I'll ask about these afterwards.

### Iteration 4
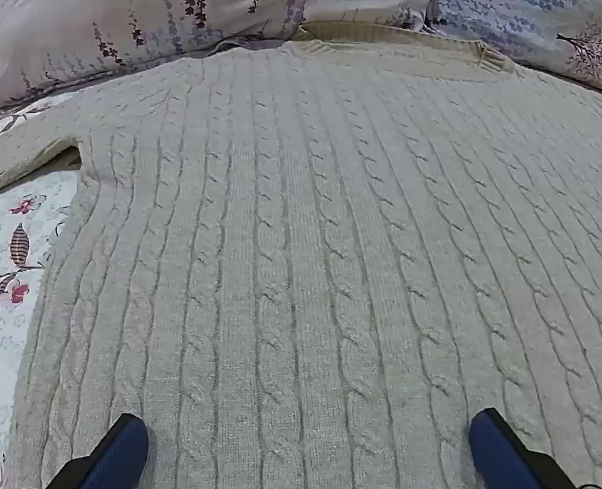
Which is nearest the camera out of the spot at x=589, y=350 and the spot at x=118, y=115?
the spot at x=589, y=350

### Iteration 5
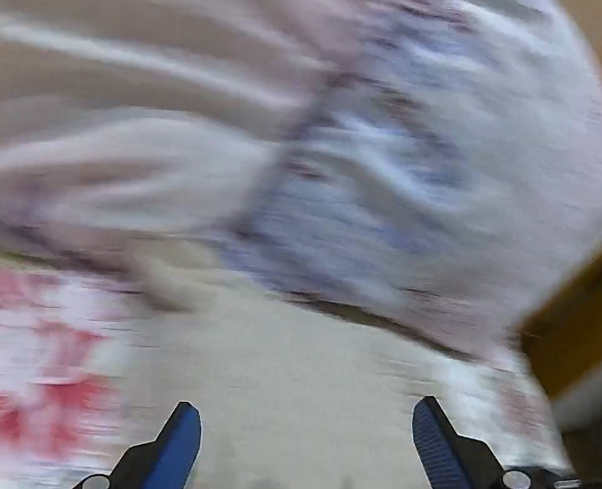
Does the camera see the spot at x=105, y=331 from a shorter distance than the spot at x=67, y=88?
nope
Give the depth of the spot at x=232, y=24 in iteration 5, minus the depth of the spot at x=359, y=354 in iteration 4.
6.0 cm
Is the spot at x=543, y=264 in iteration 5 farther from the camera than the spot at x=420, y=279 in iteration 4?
yep
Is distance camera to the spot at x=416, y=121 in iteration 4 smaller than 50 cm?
yep
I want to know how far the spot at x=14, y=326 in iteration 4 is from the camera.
approx. 13.6 cm
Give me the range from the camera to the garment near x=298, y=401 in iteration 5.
approx. 25.5 cm
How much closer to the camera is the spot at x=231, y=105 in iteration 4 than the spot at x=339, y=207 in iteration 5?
5.7 cm
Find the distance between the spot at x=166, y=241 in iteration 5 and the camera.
approx. 23.2 cm
